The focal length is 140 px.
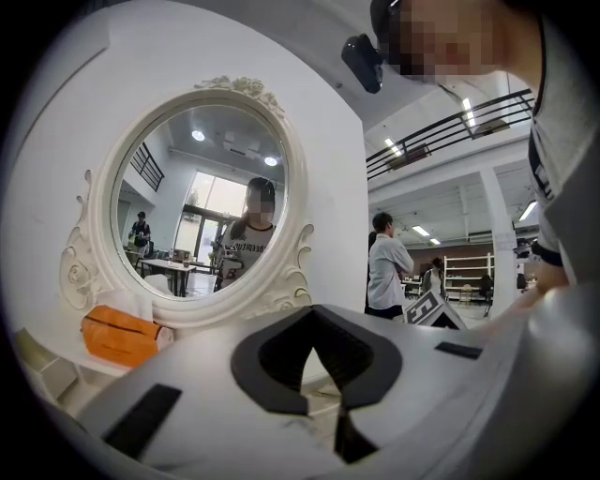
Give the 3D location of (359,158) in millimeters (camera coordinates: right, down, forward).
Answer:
(264, -389, 603)

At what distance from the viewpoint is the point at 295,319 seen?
0.277ft

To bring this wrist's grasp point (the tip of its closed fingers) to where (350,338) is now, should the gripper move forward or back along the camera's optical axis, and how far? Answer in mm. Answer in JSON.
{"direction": "back", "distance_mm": 47}

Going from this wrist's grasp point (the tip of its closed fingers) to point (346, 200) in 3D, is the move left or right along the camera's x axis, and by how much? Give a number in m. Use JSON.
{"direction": "right", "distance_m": 0.149}

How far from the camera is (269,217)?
344mm

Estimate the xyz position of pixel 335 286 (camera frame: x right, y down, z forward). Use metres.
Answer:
(0.099, 0.154, 0.443)

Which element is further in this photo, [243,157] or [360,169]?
[360,169]

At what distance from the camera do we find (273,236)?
0.329 metres

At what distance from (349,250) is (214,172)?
1.587 feet

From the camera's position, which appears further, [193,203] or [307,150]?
[307,150]

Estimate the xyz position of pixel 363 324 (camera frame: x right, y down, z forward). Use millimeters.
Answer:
(33, 48, 69)

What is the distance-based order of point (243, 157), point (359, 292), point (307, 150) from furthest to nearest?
point (359, 292) → point (307, 150) → point (243, 157)

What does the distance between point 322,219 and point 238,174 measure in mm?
276

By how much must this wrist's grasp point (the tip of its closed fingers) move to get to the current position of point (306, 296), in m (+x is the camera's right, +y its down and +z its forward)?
(-0.005, 0.099, 0.249)

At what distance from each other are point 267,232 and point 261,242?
2.8 centimetres

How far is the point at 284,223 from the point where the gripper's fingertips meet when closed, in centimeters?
24.8

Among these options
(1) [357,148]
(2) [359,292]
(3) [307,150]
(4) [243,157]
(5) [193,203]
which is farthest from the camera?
(1) [357,148]

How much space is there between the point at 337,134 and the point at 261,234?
1.815ft

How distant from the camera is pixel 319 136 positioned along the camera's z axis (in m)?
0.467

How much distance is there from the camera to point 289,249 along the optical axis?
0.333 meters

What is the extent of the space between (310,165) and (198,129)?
1.160 feet

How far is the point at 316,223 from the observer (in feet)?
1.386

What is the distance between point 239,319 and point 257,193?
11.92 inches

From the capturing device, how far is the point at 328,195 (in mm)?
461

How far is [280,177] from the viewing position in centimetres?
36.6

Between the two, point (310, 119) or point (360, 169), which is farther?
point (360, 169)

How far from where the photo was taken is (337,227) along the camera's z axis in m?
0.470
